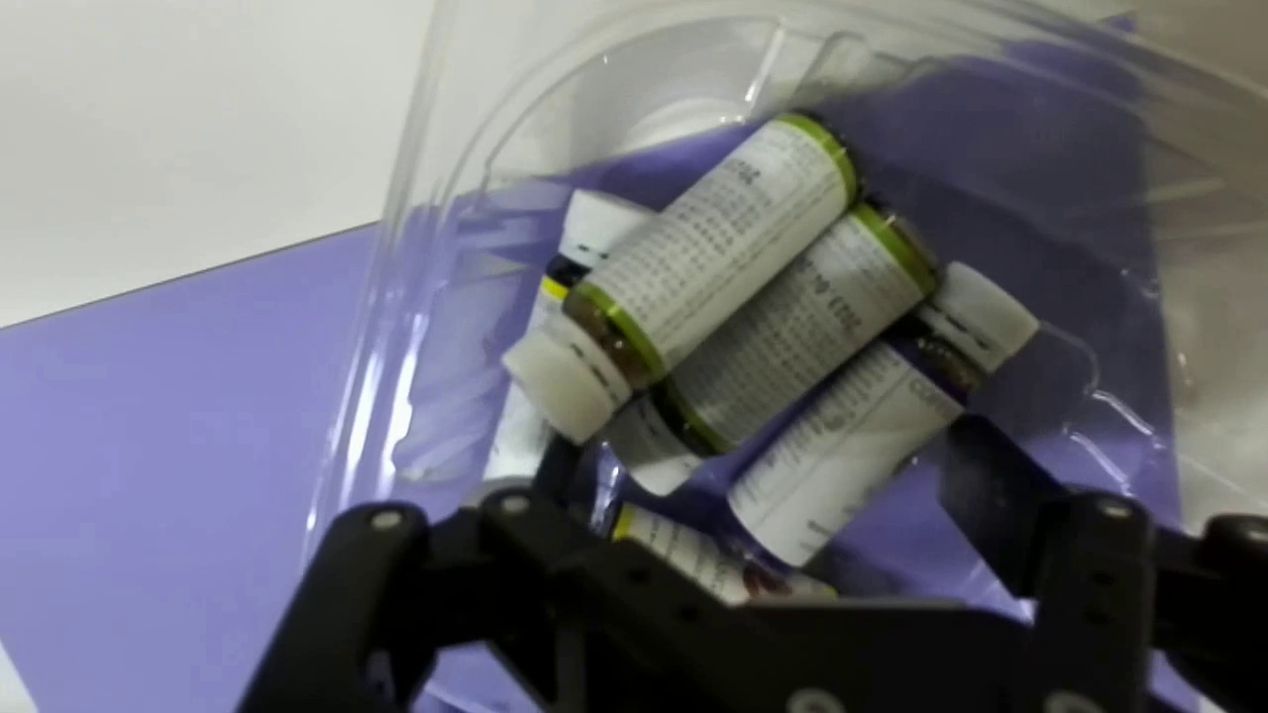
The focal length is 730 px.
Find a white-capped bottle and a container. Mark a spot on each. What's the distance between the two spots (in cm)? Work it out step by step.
White-capped bottle: at (896, 397), depth ≈ 14.6 cm
Container: at (1050, 140), depth ≈ 15.7 cm
Offset in the image plane ≈ 6.7 cm
Depth offset = 15.7 − 14.6 = 1.1 cm
Distance = √(offset in the image plane² + depth offset²) = √(6.7² + 1.1²) = 6.8 cm
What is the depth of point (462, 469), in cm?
19.1
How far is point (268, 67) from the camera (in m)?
0.168
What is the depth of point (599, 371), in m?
0.136
